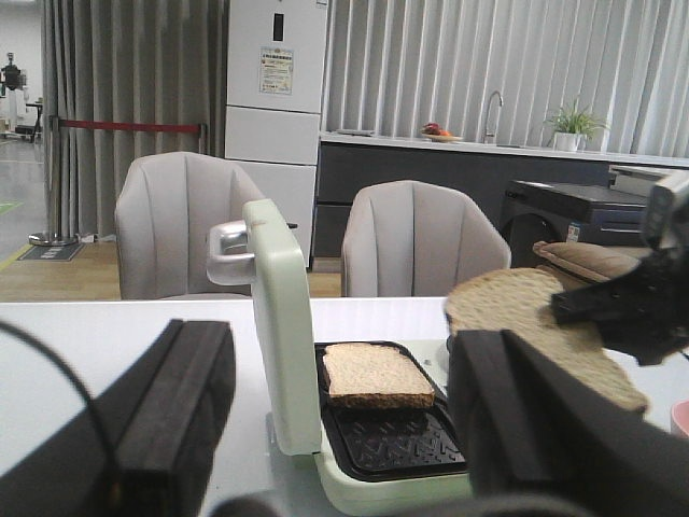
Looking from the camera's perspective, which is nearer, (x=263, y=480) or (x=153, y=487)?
(x=153, y=487)

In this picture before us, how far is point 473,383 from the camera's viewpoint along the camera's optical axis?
9.7 centimetres

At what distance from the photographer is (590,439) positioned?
7.4 cm

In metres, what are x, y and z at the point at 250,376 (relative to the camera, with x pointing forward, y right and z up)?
(0.679, -0.122, -0.182)

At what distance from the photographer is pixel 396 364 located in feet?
1.946

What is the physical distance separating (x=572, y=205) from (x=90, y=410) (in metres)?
2.320

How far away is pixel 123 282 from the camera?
1.582 meters

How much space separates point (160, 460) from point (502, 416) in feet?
0.174

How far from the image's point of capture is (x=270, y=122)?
3248mm

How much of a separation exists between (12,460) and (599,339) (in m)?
0.522

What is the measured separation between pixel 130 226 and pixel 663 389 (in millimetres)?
1365

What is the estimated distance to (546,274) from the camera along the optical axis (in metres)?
0.431

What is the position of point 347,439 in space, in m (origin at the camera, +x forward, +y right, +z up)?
(0.474, 0.002, -0.184)

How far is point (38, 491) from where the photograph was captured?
6.5cm

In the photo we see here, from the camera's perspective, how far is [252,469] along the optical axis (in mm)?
508

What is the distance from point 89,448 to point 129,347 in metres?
0.721

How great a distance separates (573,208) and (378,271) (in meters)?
1.112

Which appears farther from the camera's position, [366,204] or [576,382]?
[366,204]

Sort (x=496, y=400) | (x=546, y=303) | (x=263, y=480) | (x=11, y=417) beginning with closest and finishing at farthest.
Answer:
1. (x=496, y=400)
2. (x=546, y=303)
3. (x=263, y=480)
4. (x=11, y=417)

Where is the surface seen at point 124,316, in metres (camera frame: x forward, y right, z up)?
(0.828, -0.344, -0.127)

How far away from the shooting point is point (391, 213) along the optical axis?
58.83 inches

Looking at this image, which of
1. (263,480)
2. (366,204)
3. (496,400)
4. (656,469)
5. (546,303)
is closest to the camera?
(656,469)
